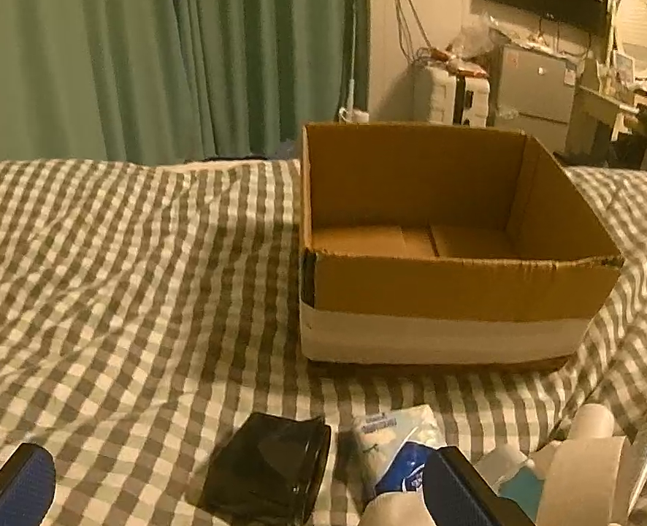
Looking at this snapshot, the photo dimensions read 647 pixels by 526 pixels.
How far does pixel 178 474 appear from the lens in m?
0.207

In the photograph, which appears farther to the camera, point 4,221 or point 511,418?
point 4,221

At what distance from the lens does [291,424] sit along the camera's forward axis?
23.8cm

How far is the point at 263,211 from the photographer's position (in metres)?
0.448

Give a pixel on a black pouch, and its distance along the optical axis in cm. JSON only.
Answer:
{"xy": [266, 475], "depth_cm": 20.9}

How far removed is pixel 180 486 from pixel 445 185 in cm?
35.7

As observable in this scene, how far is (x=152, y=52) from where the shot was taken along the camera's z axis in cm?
105.8

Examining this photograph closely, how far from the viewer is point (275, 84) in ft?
4.318

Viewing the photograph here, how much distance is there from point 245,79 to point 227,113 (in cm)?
12.7

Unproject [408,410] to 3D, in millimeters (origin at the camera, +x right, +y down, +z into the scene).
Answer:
(55, 89, 264)

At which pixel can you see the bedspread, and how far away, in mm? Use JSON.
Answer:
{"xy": [109, 296], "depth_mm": 322}

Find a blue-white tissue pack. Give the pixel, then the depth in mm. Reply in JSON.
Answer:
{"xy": [394, 446], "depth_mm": 247}

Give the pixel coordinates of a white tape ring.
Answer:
[584, 479]

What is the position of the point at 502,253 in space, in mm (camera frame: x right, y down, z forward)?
(177, -13, 418)

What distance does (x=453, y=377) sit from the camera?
315mm

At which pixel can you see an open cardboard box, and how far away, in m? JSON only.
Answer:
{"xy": [445, 275], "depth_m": 0.265}

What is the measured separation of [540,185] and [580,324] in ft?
0.451

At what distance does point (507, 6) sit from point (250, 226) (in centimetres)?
151.5

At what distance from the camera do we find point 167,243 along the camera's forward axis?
388mm

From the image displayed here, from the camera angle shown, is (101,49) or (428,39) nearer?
(101,49)

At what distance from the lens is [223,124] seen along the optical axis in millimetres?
1365

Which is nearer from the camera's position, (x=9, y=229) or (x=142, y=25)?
(x=9, y=229)
